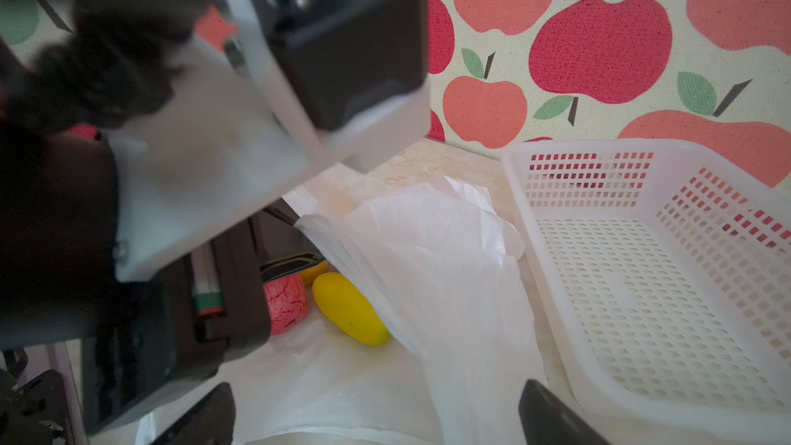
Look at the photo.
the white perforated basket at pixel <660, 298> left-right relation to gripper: right
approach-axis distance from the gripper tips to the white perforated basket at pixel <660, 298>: 21.4 cm
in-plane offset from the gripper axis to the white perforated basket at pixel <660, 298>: right 34.4 cm, down 14.0 cm
